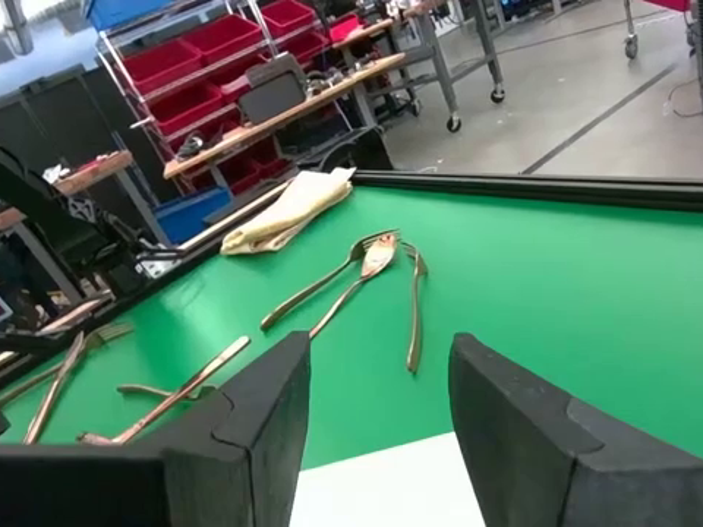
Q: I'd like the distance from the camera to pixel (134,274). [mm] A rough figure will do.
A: around 703 mm
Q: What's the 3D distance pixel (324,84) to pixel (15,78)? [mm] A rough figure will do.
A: around 2408 mm
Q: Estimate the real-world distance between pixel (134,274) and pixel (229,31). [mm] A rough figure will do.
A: around 3299 mm
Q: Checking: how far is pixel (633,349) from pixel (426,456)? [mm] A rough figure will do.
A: around 149 mm
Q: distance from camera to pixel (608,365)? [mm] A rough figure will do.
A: around 273 mm
